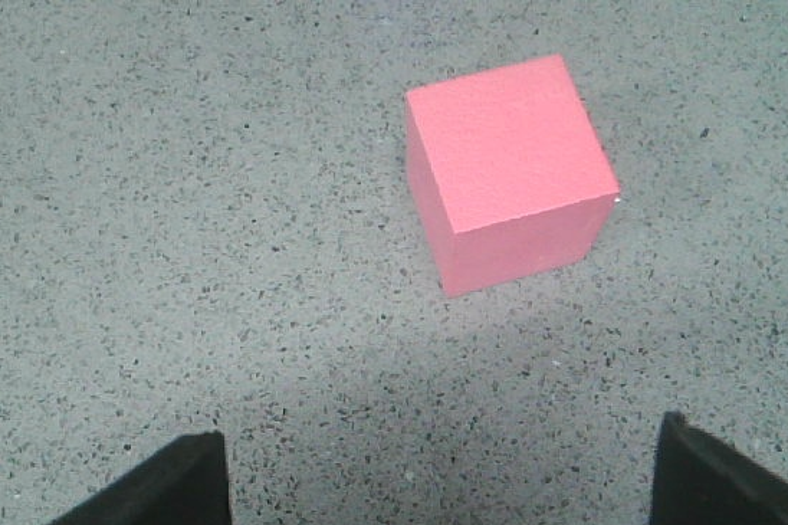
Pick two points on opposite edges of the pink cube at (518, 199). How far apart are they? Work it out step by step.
Actual size ≈ 7.8 cm
Edges: (482, 72), (538, 270)
Size in the image = √((538 − 482)² + (270 − 72)²) = 206 px
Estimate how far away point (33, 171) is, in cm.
29.9
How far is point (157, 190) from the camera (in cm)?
29.8
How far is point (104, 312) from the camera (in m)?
0.28
